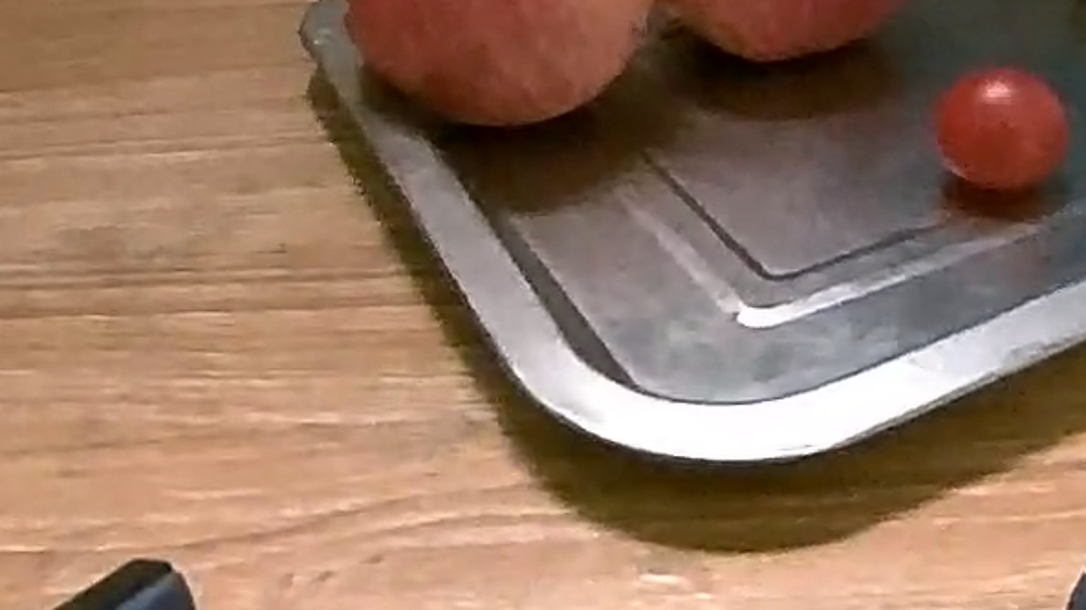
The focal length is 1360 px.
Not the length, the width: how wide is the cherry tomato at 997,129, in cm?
About 2.6cm.
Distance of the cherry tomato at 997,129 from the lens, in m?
About 0.247m.
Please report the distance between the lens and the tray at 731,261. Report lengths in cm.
About 24.4cm.
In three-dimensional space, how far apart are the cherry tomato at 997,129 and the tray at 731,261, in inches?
About 2.2in.
